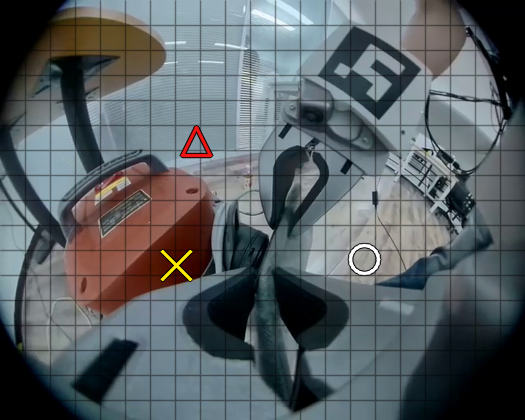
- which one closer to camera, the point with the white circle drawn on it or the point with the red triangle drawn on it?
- the point with the white circle drawn on it
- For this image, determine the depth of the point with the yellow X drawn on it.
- 3.1 inches
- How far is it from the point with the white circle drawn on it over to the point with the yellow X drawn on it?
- 32.3 inches
